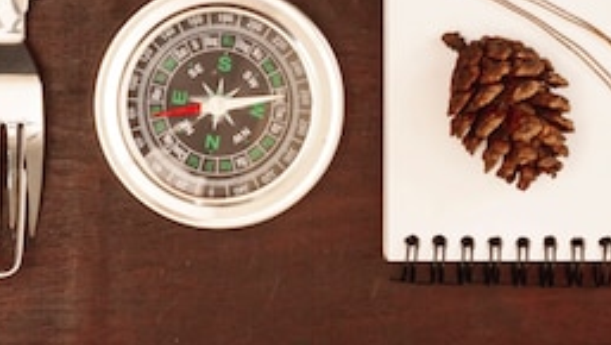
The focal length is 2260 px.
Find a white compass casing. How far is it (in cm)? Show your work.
Pixel: (257, 82)
Opposite edges: (96, 105), (343, 108)
Size in the image = √((343 - 96)² + (108 - 105)²) = 247 px
True size ≈ 7.5 cm
Distance = focal length · true size / size in the image = 2260 · 7.5 / 247 = 68.6 cm
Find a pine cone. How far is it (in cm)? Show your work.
Pixel: (509, 108)
Opposite edges: (460, 34), (550, 174)
Size in the image = √((550 - 460)² + (174 - 34)²) = 166 px
True size ≈ 4.9 cm
Distance = focal length · true size / size in the image = 2260 · 4.9 / 166 = 66.7 cm
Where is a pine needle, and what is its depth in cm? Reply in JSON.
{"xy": [519, 8], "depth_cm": 68.0}
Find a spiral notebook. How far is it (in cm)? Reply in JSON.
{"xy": [455, 179], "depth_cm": 67.9}
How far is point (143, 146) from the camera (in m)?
0.679
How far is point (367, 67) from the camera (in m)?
0.682
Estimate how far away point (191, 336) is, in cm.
67.8
